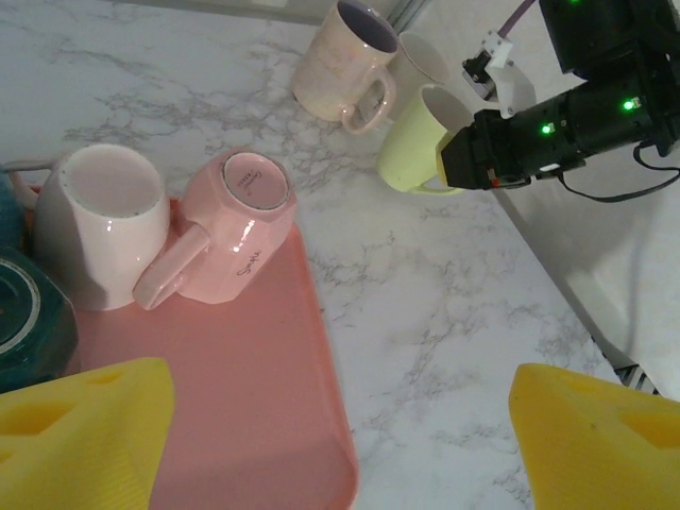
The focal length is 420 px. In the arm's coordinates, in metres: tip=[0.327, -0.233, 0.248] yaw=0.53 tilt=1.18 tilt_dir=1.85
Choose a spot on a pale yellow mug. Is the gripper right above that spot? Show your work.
Pale yellow mug: pixel (412, 143)
Going straight down, the gripper lands at: (153, 475)
Offset right in the picture ~ 0.164 m
Offset up in the picture ~ 0.314 m
Picture right, in the arm's axes = (cos(yaw), sin(yaw)) = (cos(0.53), sin(0.53)) = (0.863, 0.506)
Picture up, in the arm's axes = (-sin(yaw), cos(yaw)) = (-0.506, 0.863)
Move = offset right * picture right + offset up * picture up = 0.164 * (0.863, 0.506) + 0.314 * (-0.506, 0.863) = (-0.017, 0.354) m
Target = tip + move = (0.327, -0.233) + (-0.017, 0.354) = (0.310, 0.121) m
Distance to move = sqrt((-0.017)**2 + 0.354**2) = 0.354 m
Lined up (within 0.02 m)? 0.354 >= 0.02, so no
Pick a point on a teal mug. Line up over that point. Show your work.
Teal mug: pixel (27, 319)
Going straight down, the gripper lands at: (153, 475)
Offset right in the picture ~ -0.081 m
Offset up in the picture ~ 0.043 m
Picture right, in the arm's axes = (cos(yaw), sin(yaw)) = (cos(0.53), sin(0.53)) = (0.863, 0.506)
Picture up, in the arm's axes = (-sin(yaw), cos(yaw)) = (-0.506, 0.863)
Move = offset right * picture right + offset up * picture up = -0.081 * (0.863, 0.506) + 0.043 * (-0.506, 0.863) = (-0.092, -0.004) m
Target = tip + move = (0.327, -0.233) + (-0.092, -0.004) = (0.235, -0.237) m
Distance to move = sqrt((-0.092)**2 + (-0.004)**2) = 0.092 m
Lined up to begin with (within 0.02 m)? 0.092 >= 0.02, so no
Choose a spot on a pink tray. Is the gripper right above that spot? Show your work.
Pink tray: pixel (234, 404)
Going straight down, the gripper lands at: (153, 475)
Offset right in the picture ~ 0.045 m
Offset up in the picture ~ 0.050 m
Picture right, in the arm's axes = (cos(yaw), sin(yaw)) = (cos(0.53), sin(0.53)) = (0.863, 0.506)
Picture up, in the arm's axes = (-sin(yaw), cos(yaw)) = (-0.506, 0.863)
Move = offset right * picture right + offset up * picture up = 0.045 * (0.863, 0.506) + 0.050 * (-0.506, 0.863) = (0.014, 0.066) m
Target = tip + move = (0.327, -0.233) + (0.014, 0.066) = (0.341, -0.167) m
Distance to move = sqrt(0.014**2 + 0.066**2) = 0.067 m
Lined up (within 0.02 m)? 0.067 >= 0.02, so no
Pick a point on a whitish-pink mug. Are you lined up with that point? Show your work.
Whitish-pink mug: pixel (106, 218)
Going straight down, the gripper lands at: (153, 475)
Offset right in the picture ~ -0.070 m
Offset up in the picture ~ 0.108 m
Picture right, in the arm's axes = (cos(yaw), sin(yaw)) = (cos(0.53), sin(0.53)) = (0.863, 0.506)
Picture up, in the arm's axes = (-sin(yaw), cos(yaw)) = (-0.506, 0.863)
Move = offset right * picture right + offset up * picture up = -0.070 * (0.863, 0.506) + 0.108 * (-0.506, 0.863) = (-0.115, 0.058) m
Target = tip + move = (0.327, -0.233) + (-0.115, 0.058) = (0.212, -0.175) m
Distance to move = sqrt((-0.115)**2 + 0.058**2) = 0.129 m
Lined up (within 0.02 m)? 0.129 >= 0.02, so no
